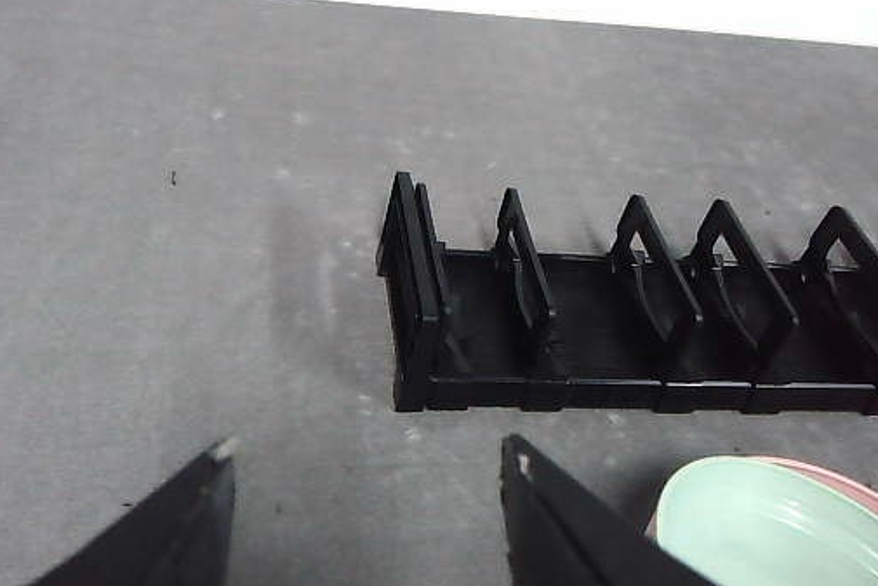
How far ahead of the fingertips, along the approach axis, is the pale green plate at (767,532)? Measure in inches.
9.4 inches.
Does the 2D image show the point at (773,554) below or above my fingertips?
Below.
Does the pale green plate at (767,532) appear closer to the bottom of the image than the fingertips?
Yes.
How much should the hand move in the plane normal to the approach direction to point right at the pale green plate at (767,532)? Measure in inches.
Right: 8.2 inches, down: 8.0 inches.
